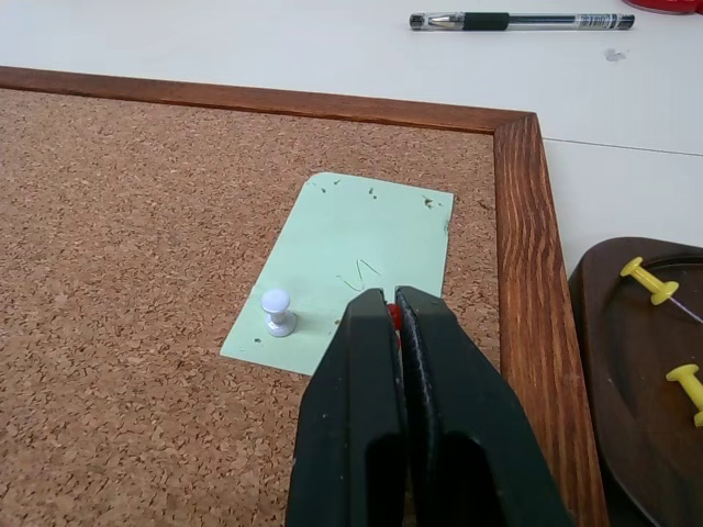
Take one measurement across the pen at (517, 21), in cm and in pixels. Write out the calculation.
Actual size ≈ 14.9 cm
Opposite edges: (410, 21), (634, 21)
Size in pixels = 634 - 410 = 224 px
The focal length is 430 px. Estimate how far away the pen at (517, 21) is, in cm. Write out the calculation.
Depth = focal length * actual size / size in pixels = 430 * 14.9 / 224 = 28.6 cm
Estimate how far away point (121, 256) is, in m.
0.128
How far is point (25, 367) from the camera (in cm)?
10.3
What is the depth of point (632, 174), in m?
0.173
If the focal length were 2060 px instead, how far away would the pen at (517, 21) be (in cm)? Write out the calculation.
Depth = focal length * actual size / size in pixels = 2060 * 14.9 / 224 = 137.0 cm
